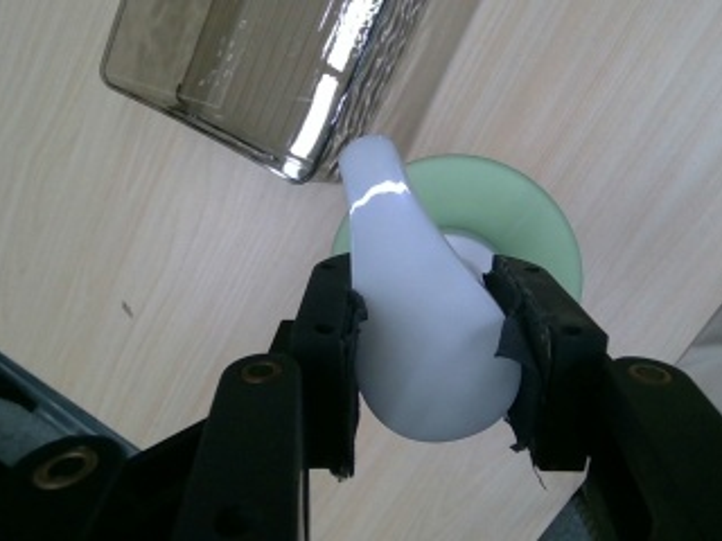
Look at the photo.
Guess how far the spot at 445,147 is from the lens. 34.2 cm.
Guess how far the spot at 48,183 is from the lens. 42.7 cm.
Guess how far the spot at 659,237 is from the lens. 31.7 cm.
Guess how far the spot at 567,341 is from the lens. 7.3 cm.
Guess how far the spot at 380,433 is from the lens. 38.8 cm.
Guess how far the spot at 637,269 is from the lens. 32.3 cm.
